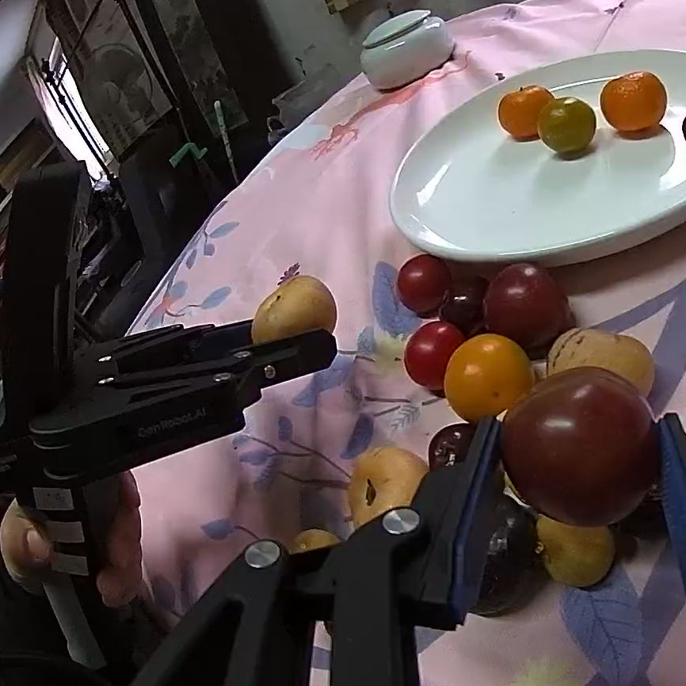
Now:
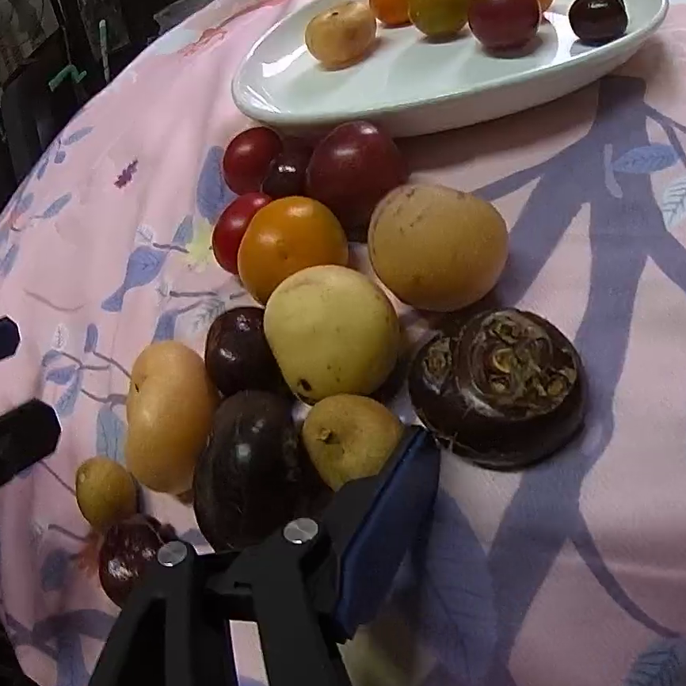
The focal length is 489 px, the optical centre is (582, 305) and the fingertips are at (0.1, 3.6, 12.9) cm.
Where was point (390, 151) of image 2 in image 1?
[550, 287]
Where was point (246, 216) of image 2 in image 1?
[436, 343]
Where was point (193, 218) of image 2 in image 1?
[373, 329]
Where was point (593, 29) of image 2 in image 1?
out of view
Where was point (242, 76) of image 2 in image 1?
[399, 204]
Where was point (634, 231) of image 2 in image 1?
out of view
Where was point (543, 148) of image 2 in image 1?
[674, 271]
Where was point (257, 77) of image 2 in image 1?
[414, 206]
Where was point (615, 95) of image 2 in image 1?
out of view
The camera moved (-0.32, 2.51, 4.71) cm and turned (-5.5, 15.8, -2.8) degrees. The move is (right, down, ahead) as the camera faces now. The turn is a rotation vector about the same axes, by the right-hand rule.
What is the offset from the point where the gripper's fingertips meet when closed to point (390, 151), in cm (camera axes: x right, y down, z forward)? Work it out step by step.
Match in image 1: (550, 287)
Lens distortion: too large to triangulate
Depth ≈ 15.7 cm
Right of the camera ≈ -6.8 cm
Down from the camera ≈ -5.4 cm
Offset = (right, down, depth) − fingertips = (-6.8, -5.4, 15.7) − (0.1, 3.6, 12.9) = (-6.9, -9.0, 2.8) cm
Would the fingertips close on that exact spot? no
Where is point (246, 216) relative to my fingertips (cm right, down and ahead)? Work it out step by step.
Match in image 1: (436, 343)
Lens distortion: too large to triangulate
Depth ≈ 14.4 cm
Right of the camera ≈ -12.1 cm
Down from the camera ≈ -3.2 cm
Offset = (right, down, depth) − fingertips = (-12.1, -3.2, 14.4) − (0.1, 3.6, 12.9) = (-12.2, -6.8, 1.5) cm
Would the fingertips close on that exact spot? no
